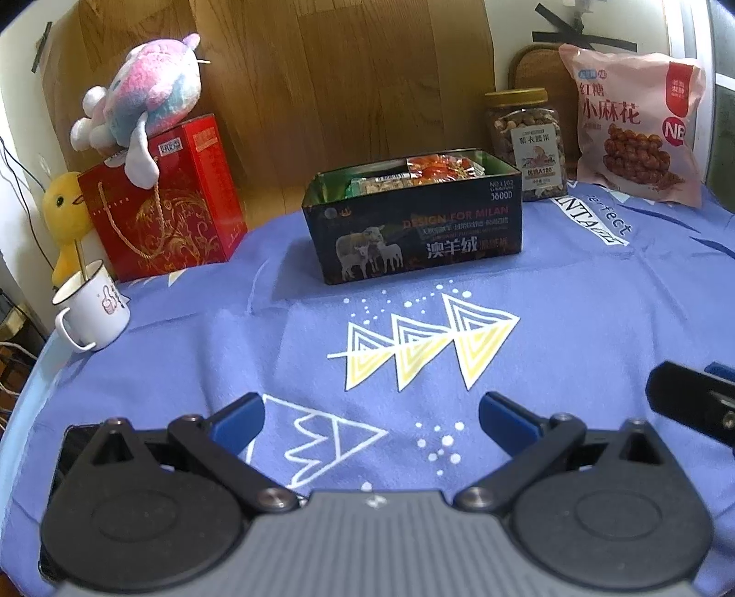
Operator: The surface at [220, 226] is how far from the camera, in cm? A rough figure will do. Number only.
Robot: 41
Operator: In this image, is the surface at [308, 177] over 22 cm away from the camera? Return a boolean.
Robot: True
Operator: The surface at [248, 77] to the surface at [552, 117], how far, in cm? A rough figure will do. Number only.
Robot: 42
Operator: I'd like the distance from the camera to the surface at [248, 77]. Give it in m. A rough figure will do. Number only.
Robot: 0.37
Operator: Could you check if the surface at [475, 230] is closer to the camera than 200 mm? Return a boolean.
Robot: False
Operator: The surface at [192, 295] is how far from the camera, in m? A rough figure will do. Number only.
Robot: 0.36
